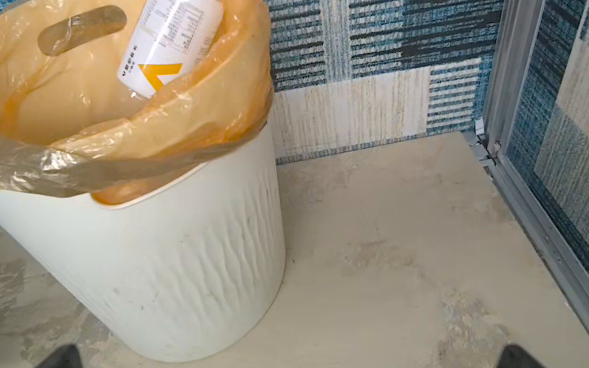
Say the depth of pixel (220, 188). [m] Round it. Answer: 0.31 meters.
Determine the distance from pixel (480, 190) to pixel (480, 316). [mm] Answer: Best guess: 166 millimeters.
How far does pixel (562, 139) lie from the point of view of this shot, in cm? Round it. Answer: It's about 50 centimeters away.
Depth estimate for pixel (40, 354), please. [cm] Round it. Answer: Maybe 48 centimeters.
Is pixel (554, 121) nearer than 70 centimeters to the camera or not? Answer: Yes
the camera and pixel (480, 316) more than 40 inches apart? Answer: No
